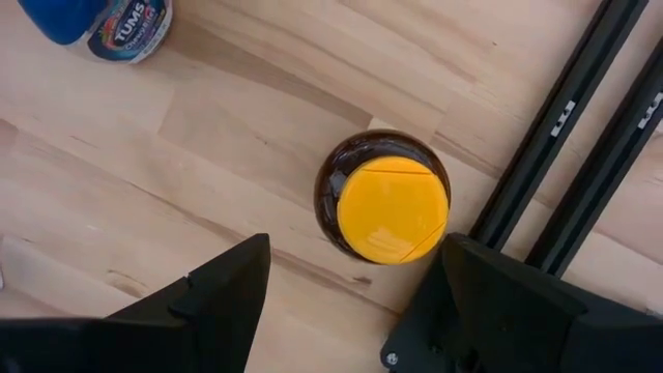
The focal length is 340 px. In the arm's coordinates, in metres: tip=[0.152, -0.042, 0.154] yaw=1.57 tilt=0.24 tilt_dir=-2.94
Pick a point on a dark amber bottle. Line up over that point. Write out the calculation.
Dark amber bottle: pixel (383, 204)
Spot straight below the gripper: (358, 221)
Gap right in the image ≈ 0.011 m
Gap up in the image ≈ 0.007 m
Image right, in the arm's axes = (cos(yaw), sin(yaw)) = (cos(1.57), sin(1.57)) = (0.001, 1.000)
Image up, in the arm's axes = (-sin(yaw), cos(yaw)) = (-1.000, 0.001)
Move = gap right · image right + gap up · image up = 0.011 · (0.001, 1.000) + 0.007 · (-1.000, 0.001) = (-0.007, 0.011) m
New position = tip + move = (0.152, -0.042) + (-0.007, 0.011) = (0.145, -0.031) m
Length of the move = √((-0.007)² + 0.011²) = 0.013 m
Lined up to begin with (within 0.02 m)? 0.013 < 0.02, so yes
